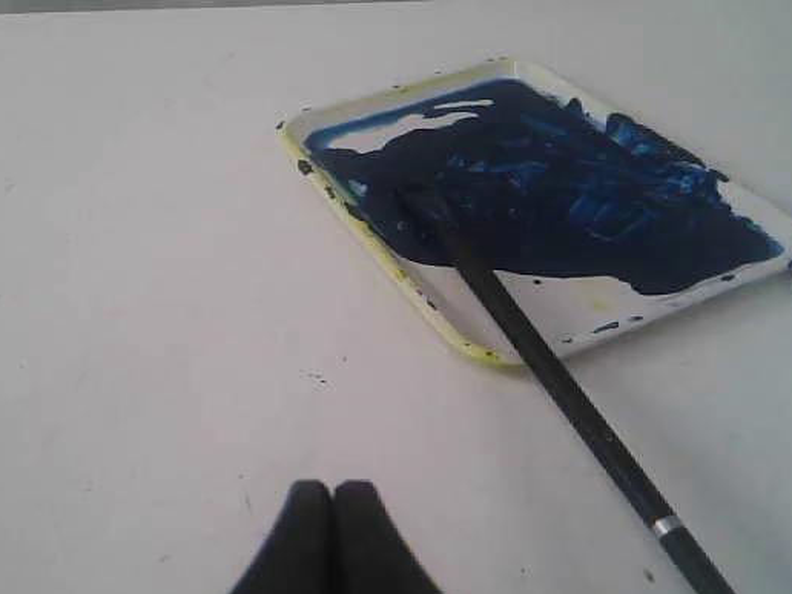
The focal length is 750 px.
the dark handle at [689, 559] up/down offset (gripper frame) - 0.07m down
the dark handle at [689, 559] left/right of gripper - right
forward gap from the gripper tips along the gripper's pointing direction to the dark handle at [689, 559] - 0.09m
